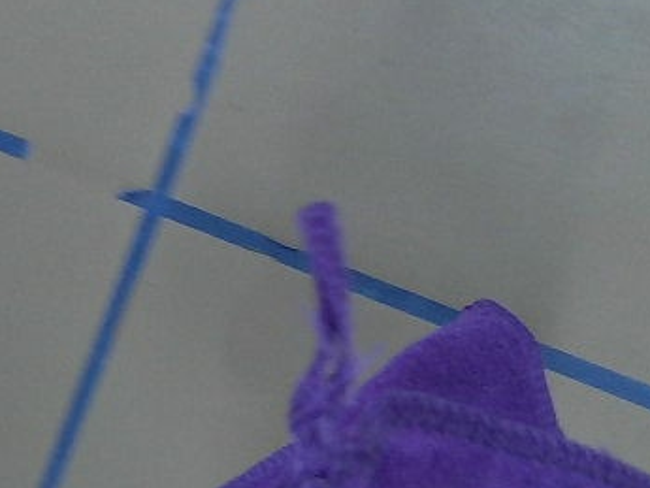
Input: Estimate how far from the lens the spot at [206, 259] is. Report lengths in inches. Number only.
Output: 16.5
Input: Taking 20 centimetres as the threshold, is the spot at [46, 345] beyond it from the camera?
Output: Yes
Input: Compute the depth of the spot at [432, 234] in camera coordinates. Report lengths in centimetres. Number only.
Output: 40.8
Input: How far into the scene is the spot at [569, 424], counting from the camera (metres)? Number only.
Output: 0.393
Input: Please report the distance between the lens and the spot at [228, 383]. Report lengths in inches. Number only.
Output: 16.2
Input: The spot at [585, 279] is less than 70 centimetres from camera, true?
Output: Yes
